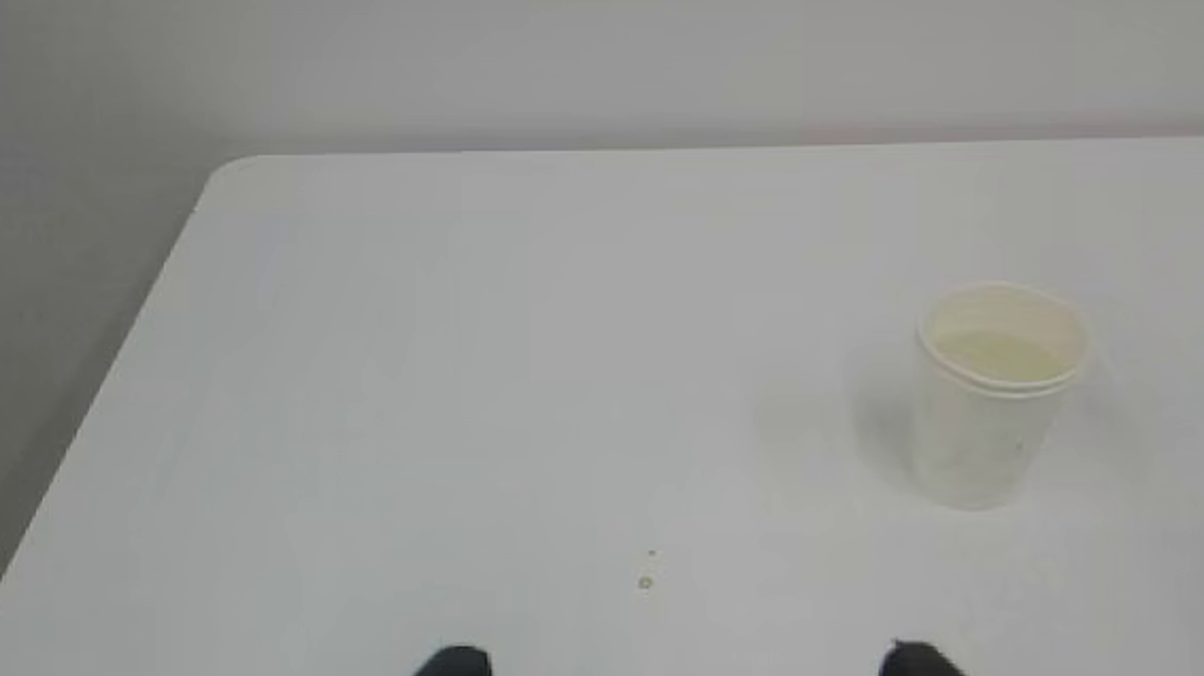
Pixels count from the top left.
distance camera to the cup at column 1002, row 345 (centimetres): 50
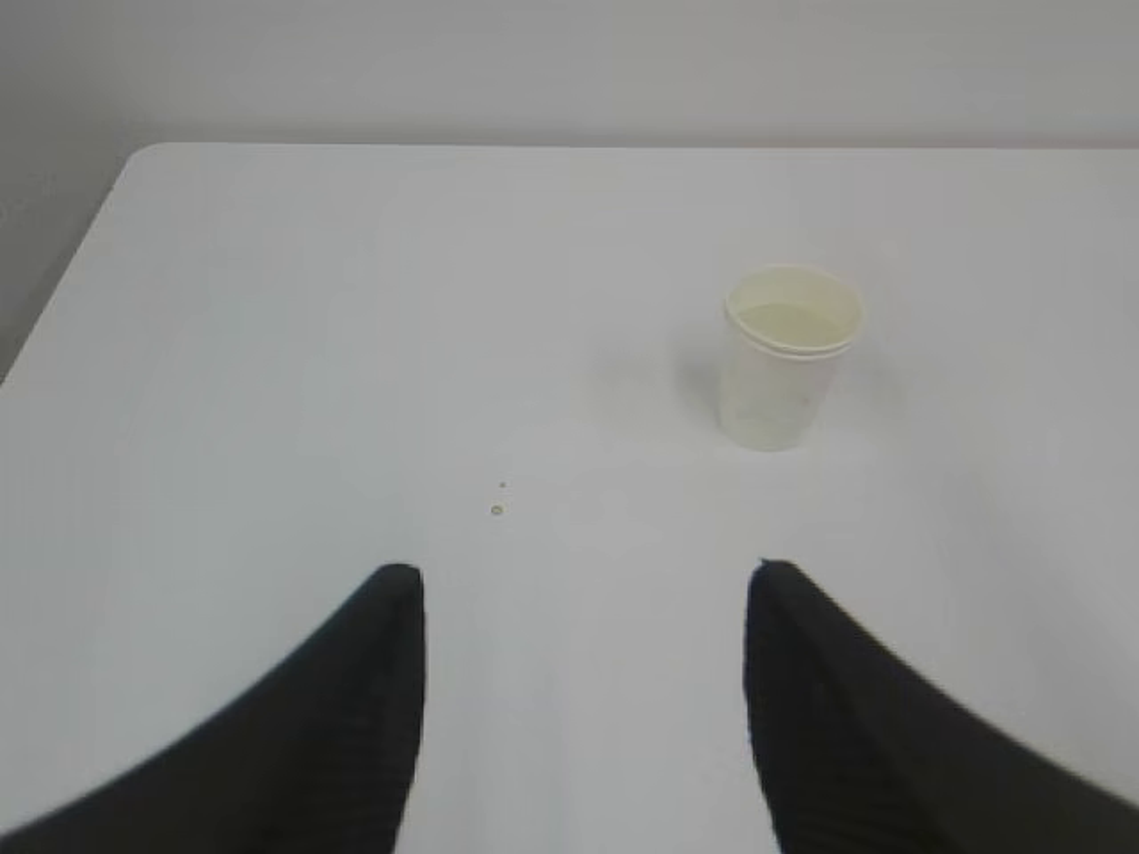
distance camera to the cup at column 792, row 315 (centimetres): 50
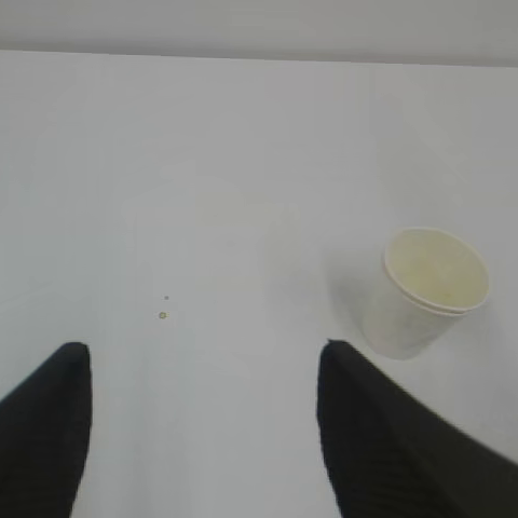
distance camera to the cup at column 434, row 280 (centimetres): 41
